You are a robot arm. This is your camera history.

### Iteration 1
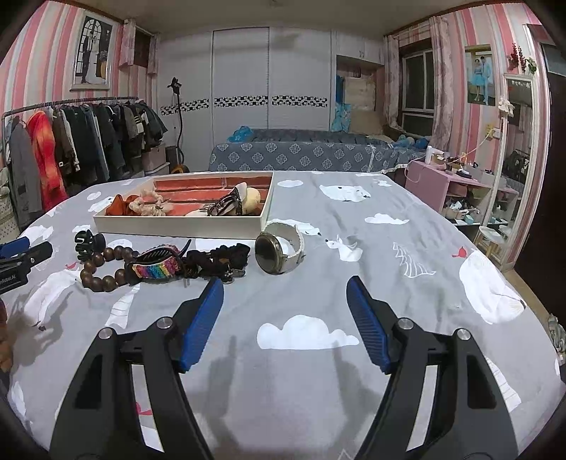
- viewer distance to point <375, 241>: 11.2 inches
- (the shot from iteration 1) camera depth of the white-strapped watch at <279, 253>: 8.8 inches

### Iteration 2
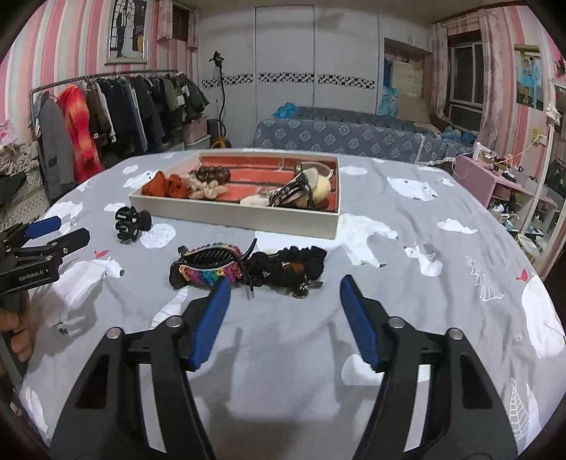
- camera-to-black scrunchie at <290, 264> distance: 7.6 inches
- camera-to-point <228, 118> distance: 128.4 inches
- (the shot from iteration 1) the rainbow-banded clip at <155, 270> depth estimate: 7.9 inches
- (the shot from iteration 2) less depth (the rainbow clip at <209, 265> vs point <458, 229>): the rainbow clip at <209, 265>
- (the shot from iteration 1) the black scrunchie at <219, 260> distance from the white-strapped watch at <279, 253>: 2.5 inches
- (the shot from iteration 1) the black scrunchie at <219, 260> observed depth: 8.9 inches
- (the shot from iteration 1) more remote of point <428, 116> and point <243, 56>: point <243, 56>
